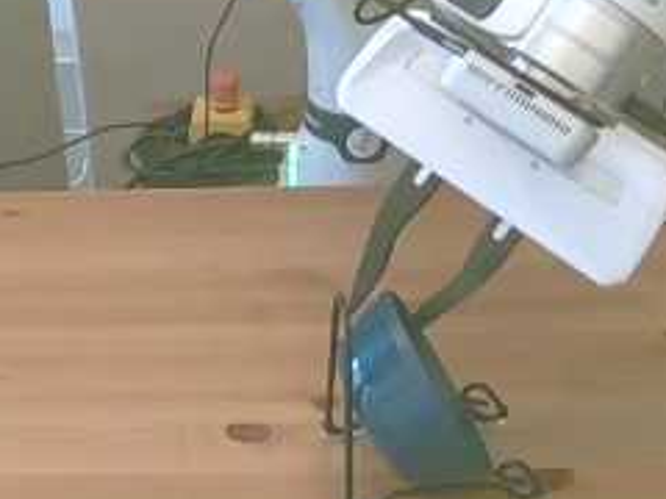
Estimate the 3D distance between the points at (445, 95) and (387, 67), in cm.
3.8
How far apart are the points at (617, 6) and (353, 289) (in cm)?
21.3
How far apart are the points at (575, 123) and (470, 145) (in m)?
0.06
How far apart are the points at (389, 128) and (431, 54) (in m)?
0.05
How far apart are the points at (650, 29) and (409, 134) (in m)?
0.14
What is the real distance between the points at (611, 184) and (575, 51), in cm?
7.7
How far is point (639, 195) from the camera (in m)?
0.58
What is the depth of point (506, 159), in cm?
60.9
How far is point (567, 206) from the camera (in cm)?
59.8
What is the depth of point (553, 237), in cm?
60.1
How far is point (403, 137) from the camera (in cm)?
62.9
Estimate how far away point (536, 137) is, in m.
0.60
